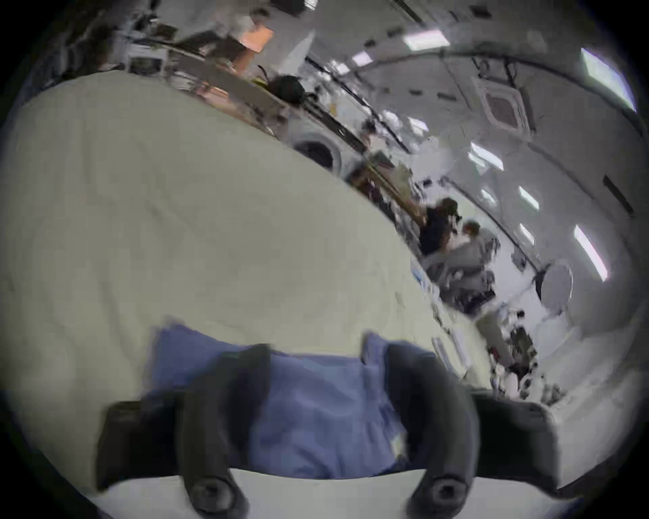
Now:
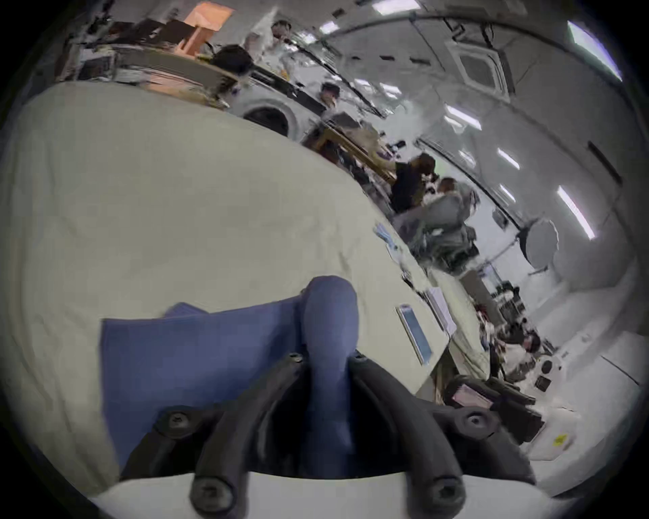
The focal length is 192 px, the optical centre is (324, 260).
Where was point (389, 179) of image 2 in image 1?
[418, 220]
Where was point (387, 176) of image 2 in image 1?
[416, 217]
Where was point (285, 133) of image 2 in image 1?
[330, 169]
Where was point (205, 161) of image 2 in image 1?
[294, 200]
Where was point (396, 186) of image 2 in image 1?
[426, 229]
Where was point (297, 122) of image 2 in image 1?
[341, 159]
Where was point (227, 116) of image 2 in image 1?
[288, 149]
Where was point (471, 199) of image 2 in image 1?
[493, 244]
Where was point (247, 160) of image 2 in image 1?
[320, 201]
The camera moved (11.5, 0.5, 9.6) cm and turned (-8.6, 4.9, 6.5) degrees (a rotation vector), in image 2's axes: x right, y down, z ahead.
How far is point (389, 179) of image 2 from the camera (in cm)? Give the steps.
Same point in image 1: (418, 220)
Lens distortion: too large to triangulate
Depth by eye ≈ 158.3 cm
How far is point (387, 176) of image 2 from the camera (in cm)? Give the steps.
Same point in image 1: (416, 217)
Lens distortion: too large to triangulate
Depth by eye ≈ 158.5 cm
